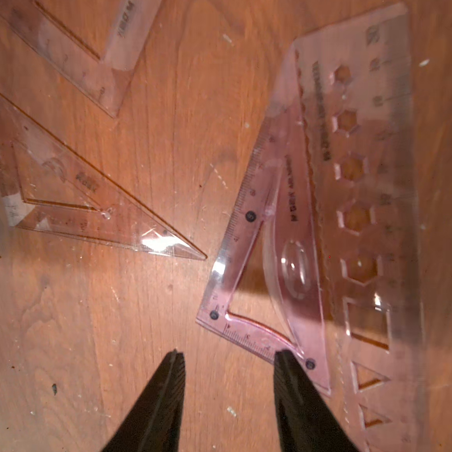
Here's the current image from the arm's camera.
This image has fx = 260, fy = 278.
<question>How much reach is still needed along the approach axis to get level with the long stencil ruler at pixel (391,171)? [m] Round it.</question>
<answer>0.02 metres from the fingertips.</answer>
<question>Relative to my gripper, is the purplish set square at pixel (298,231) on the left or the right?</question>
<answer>The purplish set square at pixel (298,231)? right.</answer>
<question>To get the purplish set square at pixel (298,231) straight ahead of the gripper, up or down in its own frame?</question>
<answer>Move up.</answer>
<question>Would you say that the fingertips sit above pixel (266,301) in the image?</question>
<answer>No.</answer>
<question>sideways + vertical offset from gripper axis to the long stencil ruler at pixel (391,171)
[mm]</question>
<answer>Move the gripper 52 millimetres to the right and 62 millimetres up.</answer>
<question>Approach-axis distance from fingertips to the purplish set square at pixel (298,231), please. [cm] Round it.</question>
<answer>3 centimetres.</answer>
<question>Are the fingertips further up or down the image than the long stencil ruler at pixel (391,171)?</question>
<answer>The fingertips are further down in the image.</answer>
